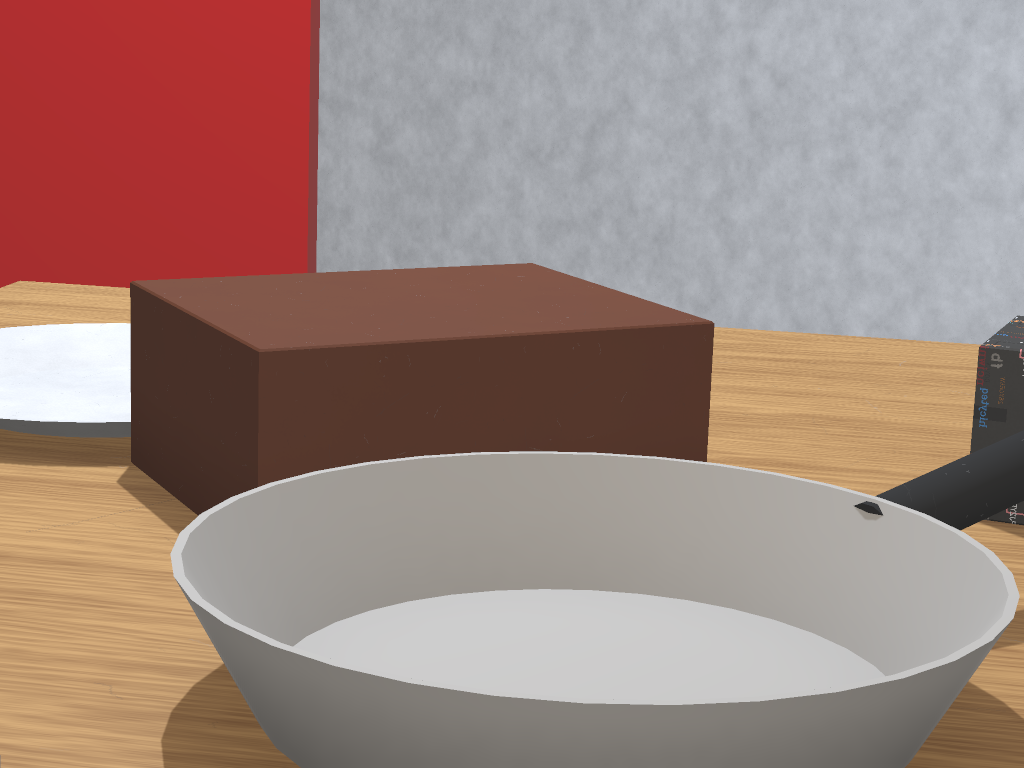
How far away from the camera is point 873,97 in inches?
149.42

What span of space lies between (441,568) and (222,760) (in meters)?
0.150

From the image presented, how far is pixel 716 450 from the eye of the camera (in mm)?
904

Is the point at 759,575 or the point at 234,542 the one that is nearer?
the point at 234,542

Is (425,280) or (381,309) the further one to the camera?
(425,280)

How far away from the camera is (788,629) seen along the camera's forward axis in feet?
2.149

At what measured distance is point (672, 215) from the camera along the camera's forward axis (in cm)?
418.9

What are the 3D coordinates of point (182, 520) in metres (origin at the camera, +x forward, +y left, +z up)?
(0.768, 0.124, -0.051)

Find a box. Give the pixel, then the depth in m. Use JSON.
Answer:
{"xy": [402, 372], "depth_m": 0.727}

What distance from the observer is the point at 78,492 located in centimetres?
80.1

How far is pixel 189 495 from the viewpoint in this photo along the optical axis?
0.780m

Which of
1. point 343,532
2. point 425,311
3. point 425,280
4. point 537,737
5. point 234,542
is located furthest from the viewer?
point 425,280

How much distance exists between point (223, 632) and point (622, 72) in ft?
12.449

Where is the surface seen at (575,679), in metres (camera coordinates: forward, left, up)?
(0.604, -0.019, -0.087)

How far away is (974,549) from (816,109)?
3.363 meters

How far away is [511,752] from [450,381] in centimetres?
26.7

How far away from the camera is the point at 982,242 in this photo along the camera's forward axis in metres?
3.664

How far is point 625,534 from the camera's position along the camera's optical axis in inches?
27.29
